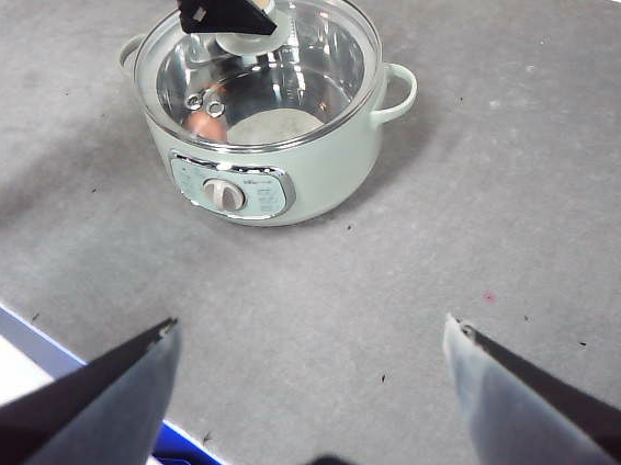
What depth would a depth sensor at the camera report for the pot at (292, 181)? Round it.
0.45 metres.
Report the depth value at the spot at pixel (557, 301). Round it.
0.47 metres.
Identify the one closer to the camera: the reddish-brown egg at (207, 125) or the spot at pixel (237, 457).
The spot at pixel (237, 457).
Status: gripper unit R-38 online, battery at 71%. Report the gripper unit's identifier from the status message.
The gripper unit's identifier is R-38.
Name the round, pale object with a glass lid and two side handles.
It is an electric cooking pot.
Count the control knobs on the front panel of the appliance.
One knob.
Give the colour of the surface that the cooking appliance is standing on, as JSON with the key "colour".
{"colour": "grey"}
